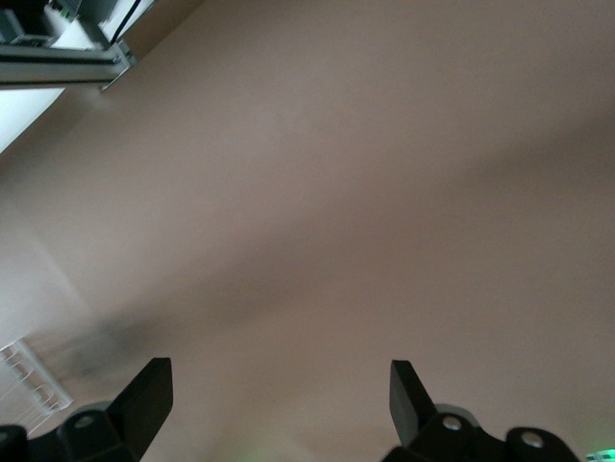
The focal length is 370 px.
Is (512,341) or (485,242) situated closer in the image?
(485,242)

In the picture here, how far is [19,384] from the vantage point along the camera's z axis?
107.2cm

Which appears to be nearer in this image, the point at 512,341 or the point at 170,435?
the point at 512,341

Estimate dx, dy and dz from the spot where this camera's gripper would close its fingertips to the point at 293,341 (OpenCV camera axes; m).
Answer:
(-0.020, 0.146, 0.539)

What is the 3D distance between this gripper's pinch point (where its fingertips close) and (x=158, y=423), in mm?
54

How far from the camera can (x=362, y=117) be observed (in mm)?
510

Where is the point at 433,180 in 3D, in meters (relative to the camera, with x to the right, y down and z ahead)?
(0.171, -0.072, 0.513)

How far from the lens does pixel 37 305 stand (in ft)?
3.013

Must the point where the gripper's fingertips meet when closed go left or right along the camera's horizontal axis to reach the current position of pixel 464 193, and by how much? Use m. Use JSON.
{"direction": "right", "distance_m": 0.222}

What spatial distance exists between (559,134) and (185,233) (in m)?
0.594

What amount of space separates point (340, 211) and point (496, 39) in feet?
0.964

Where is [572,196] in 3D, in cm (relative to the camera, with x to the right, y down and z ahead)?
(33.3, -4.5, 46.8)

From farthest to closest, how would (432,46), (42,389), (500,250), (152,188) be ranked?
(42,389), (152,188), (500,250), (432,46)

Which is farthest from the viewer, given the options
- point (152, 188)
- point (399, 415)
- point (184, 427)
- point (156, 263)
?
point (184, 427)

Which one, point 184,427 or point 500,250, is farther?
point 184,427

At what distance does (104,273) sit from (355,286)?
0.548 m

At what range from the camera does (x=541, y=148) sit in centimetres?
45.8

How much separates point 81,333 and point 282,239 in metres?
0.633

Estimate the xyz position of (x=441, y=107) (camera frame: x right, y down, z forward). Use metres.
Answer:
(0.169, -0.161, 0.475)

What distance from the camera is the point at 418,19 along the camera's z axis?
0.446m

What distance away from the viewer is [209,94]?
56.5 cm

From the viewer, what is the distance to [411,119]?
1.612ft

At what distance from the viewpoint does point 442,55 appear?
0.453m

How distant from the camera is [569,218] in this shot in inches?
18.83

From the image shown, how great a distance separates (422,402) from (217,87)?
0.547m

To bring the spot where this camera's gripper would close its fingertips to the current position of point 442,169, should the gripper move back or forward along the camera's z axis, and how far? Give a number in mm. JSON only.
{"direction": "forward", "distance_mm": 340}

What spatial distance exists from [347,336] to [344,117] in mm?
372
